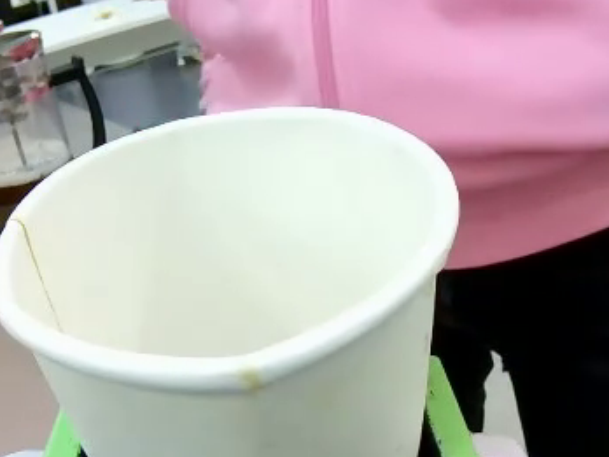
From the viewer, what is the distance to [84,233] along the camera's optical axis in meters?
0.116

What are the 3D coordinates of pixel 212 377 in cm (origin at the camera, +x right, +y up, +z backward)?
(-1.0, -1.7, -7.3)

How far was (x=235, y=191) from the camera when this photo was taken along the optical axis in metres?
0.132

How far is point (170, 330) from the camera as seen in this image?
0.134 meters

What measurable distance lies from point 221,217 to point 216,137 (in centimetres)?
1.7

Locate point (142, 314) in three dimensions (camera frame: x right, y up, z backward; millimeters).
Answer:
(-33, -18, -128)

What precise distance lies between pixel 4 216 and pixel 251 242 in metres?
0.433

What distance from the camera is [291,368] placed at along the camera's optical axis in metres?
0.074

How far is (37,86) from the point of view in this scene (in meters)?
0.469

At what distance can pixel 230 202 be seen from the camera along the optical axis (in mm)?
133

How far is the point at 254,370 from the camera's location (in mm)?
73

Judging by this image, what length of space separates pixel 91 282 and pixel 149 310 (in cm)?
1.7

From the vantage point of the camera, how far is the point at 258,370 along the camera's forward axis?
2.87 inches
